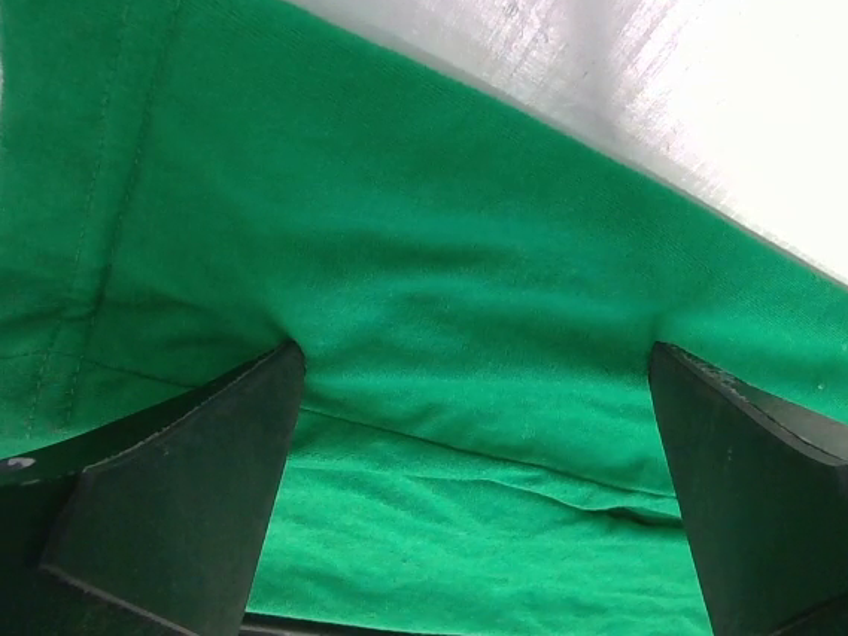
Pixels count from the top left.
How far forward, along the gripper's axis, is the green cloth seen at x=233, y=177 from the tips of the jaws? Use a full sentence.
In the gripper's forward direction, the gap from the tips to the green cloth measures 0.008 m.

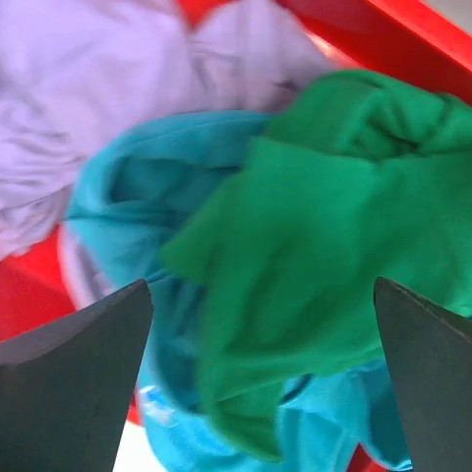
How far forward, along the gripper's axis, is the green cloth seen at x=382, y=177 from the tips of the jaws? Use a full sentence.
In the gripper's forward direction, the gap from the tips to the green cloth measures 0.072 m.

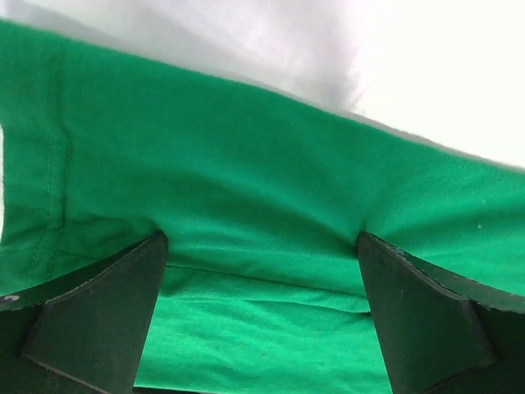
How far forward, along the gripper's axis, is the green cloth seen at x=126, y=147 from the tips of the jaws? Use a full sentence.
In the gripper's forward direction, the gap from the tips to the green cloth measures 0.010 m.

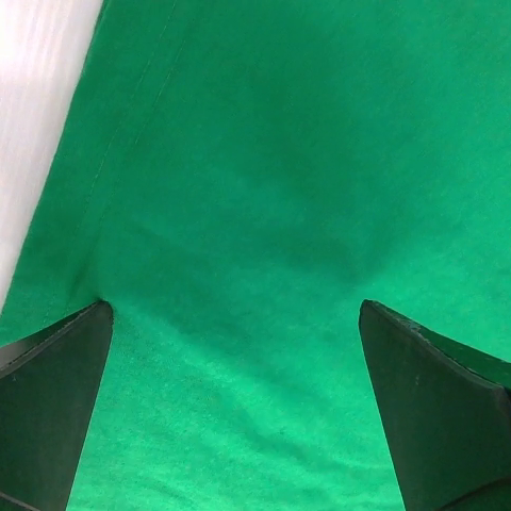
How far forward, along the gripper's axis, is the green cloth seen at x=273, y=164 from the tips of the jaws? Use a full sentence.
In the gripper's forward direction, the gap from the tips to the green cloth measures 0.023 m.

